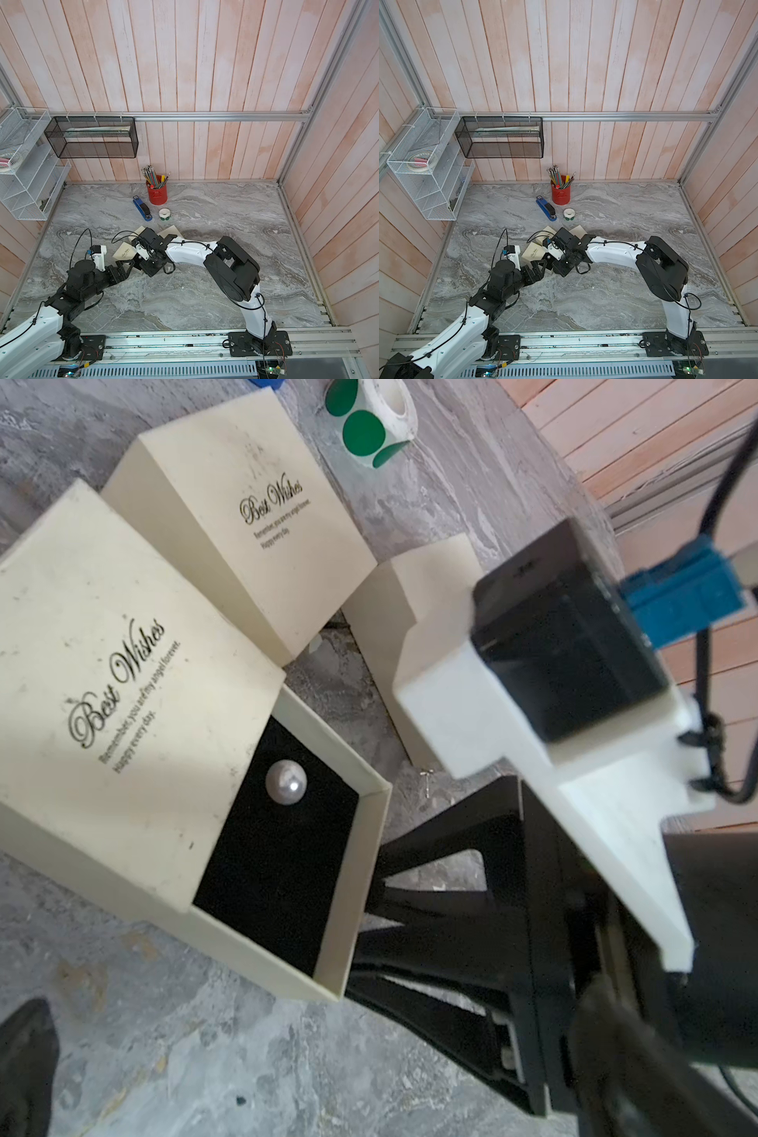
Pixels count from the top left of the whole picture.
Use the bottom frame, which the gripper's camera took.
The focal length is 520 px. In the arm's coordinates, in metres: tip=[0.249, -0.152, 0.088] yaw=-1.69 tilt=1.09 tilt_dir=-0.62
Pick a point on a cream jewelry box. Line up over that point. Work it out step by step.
Cream jewelry box: pixel (66, 693)
Spot straight below the gripper: (134, 998)
Offset right in the picture ≈ -0.042 m
Offset up in the picture ≈ 0.061 m
Picture right, in the arm's axes = (cos(yaw), sin(yaw)) = (cos(-1.69), sin(-1.69)) = (-0.119, -0.993)
Picture up, in the arm's axes = (-sin(yaw), cos(yaw)) = (0.993, -0.119)
Move = offset right × picture right + offset up × picture up = -0.042 × (-0.119, -0.993) + 0.061 × (0.993, -0.119) = (0.066, 0.034) m
Goal = tip + move = (0.249, -0.152) + (0.066, 0.034) = (0.315, -0.118) m
Distance to move = √(0.066² + 0.034²) = 0.074 m
Lined up before moving (within 0.02 m)? 0.074 ≥ 0.02, so no
